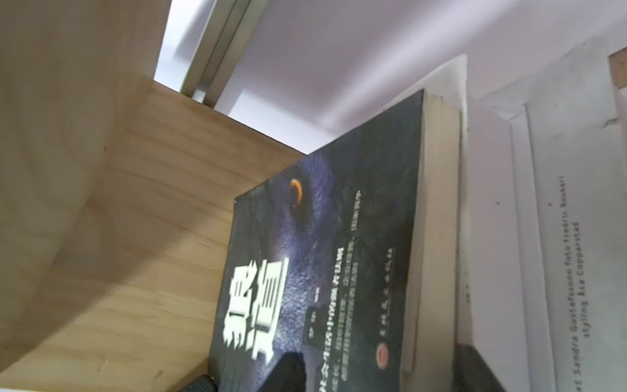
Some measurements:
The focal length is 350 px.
### If I drew a straight line from point (53, 268) to point (585, 322), how long would it be in inches?
11.1 inches

### Could you check if point (585, 322) is closer to the camera than 2 inches? (yes/no)
no

### What's the depth of point (387, 36) in this frame in inches?
10.8 inches

### What's the distance to point (159, 325) from the camera position in inches?
10.4 inches

### Distance of point (152, 368) from the lens in inches?
10.1 inches

### If I'm looking through this camera, how far away is point (53, 268) in inches?
9.7 inches

### Guess how far point (158, 208) is from the lens. Report lengths in inches.
11.0 inches

